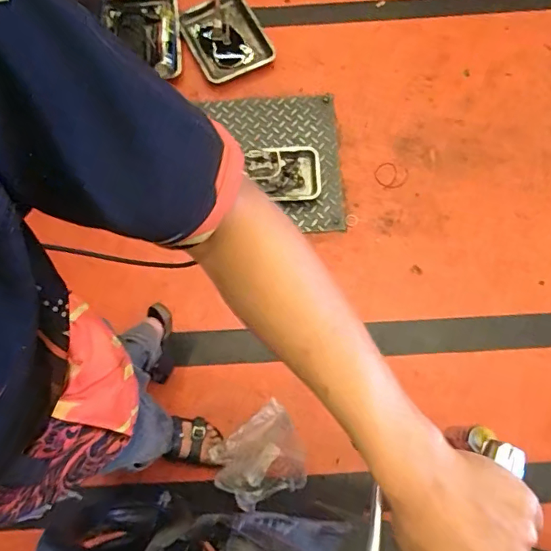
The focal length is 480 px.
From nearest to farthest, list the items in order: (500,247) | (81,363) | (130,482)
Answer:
(81,363)
(130,482)
(500,247)

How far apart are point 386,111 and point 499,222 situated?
53.3cm

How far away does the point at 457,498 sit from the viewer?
0.311 meters

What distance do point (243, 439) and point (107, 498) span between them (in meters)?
0.382

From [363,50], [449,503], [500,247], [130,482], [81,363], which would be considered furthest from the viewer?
[363,50]

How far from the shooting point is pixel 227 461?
128.6cm

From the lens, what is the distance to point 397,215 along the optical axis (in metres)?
1.551

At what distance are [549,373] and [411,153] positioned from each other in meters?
0.805

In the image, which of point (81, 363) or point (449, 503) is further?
point (81, 363)

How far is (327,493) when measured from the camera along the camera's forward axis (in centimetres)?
128.8

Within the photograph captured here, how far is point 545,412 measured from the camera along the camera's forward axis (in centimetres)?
133.4

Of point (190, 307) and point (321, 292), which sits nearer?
point (321, 292)

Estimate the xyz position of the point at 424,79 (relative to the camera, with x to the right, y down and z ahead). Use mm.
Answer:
(526, -691, 1680)

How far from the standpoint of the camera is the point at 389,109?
1646 millimetres

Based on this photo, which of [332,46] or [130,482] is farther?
[332,46]

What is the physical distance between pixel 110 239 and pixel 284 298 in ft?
3.970

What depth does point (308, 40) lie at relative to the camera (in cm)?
172.7

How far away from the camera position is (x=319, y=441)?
135.1 centimetres

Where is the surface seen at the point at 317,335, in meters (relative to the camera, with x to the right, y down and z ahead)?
(0.028, 0.041, 0.326)

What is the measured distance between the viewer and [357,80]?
5.574 feet

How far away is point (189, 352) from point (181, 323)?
0.307 ft

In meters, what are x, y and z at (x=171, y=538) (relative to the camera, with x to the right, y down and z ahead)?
(-0.153, 0.387, 0.702)

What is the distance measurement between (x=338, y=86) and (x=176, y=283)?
913 mm
